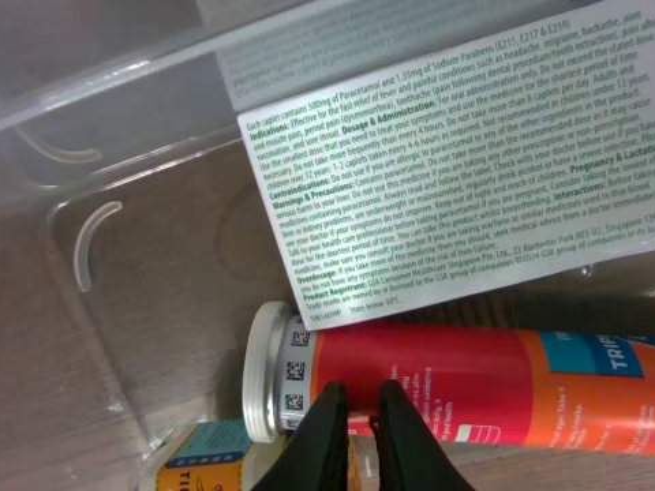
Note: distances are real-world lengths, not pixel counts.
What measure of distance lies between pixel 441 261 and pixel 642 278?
6.6 cm

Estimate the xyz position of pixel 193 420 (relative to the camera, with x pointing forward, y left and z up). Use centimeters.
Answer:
(14.9, 4.4, -5.8)

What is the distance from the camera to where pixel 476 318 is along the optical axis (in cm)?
12.3

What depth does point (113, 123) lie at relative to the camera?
130mm

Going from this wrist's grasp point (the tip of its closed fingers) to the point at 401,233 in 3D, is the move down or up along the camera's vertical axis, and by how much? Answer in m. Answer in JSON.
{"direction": "up", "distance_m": 0.036}

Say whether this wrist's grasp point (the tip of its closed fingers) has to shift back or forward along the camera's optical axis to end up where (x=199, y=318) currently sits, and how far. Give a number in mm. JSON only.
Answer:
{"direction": "forward", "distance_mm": 45}

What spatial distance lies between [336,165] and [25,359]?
0.133m

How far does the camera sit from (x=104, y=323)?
0.481ft

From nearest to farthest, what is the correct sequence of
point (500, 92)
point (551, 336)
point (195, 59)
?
point (500, 92) → point (551, 336) → point (195, 59)

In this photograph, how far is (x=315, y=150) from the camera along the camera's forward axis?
90mm

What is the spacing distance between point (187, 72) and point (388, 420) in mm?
102

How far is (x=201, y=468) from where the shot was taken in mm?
107

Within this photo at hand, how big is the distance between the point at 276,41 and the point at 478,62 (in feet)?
0.186

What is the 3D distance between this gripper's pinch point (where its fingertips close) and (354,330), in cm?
1.6

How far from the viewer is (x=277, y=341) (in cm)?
10.2

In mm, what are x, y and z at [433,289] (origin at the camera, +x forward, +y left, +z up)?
(91, -22, -9)

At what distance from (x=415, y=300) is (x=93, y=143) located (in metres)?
0.103

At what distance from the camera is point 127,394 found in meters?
0.152

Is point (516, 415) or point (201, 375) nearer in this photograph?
point (516, 415)

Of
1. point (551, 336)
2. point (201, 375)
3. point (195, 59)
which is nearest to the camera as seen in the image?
point (551, 336)

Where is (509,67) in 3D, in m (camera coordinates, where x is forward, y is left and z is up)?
(0.079, -0.034, 0.033)

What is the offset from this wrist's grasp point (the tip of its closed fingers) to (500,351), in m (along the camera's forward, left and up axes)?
(0.002, -0.032, 0.010)

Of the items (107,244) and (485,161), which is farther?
(107,244)

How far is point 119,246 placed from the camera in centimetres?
13.9

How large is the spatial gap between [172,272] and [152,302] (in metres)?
0.013

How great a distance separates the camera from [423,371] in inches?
3.79

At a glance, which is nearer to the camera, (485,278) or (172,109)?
(485,278)
